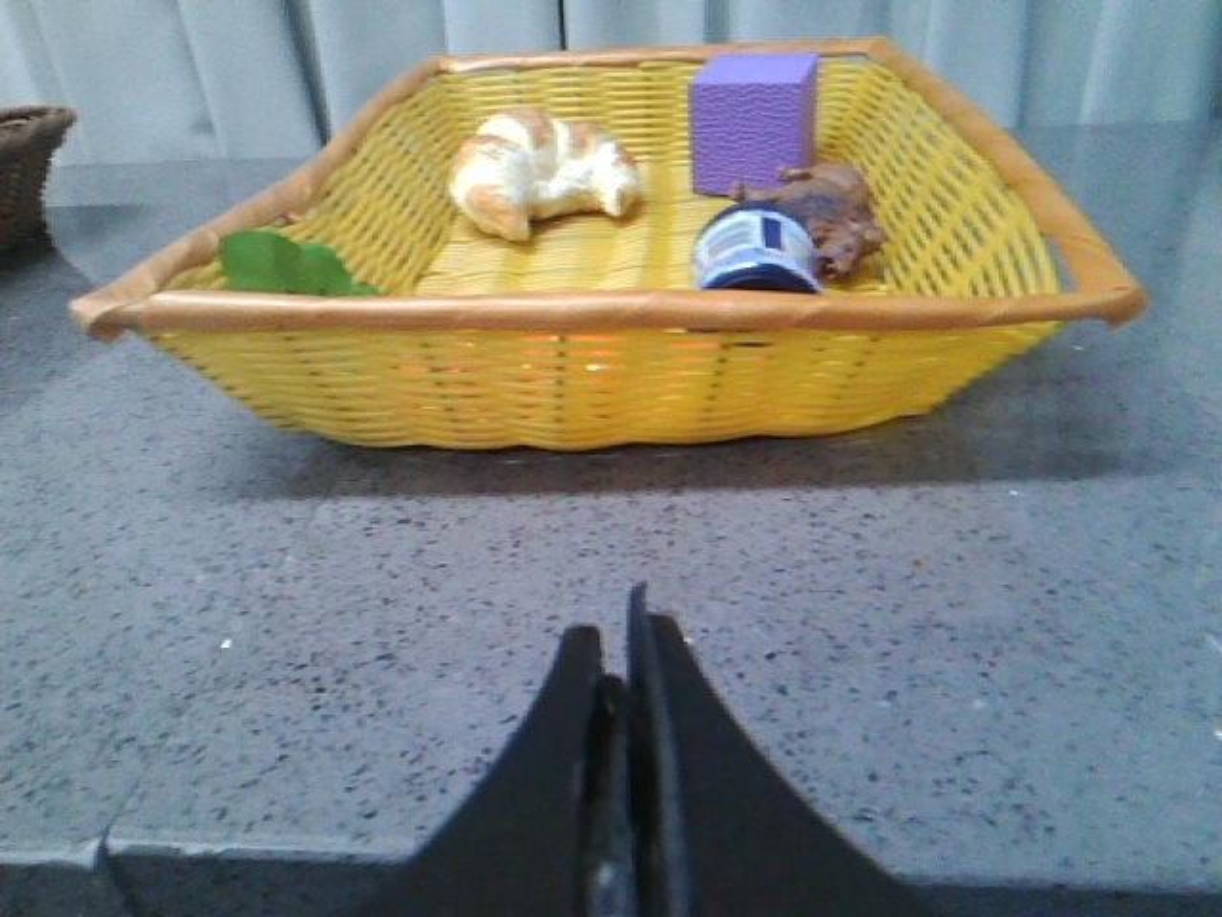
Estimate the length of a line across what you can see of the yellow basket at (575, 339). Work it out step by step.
Real span ~ 28.9 cm
Edge pixels: (134, 269), (1088, 227)
Span in the image = sqrt((1088 - 134)**2 + (269 - 227)**2) = 955 px
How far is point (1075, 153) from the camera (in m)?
0.62
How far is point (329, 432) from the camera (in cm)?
30.2
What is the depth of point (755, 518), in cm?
27.2
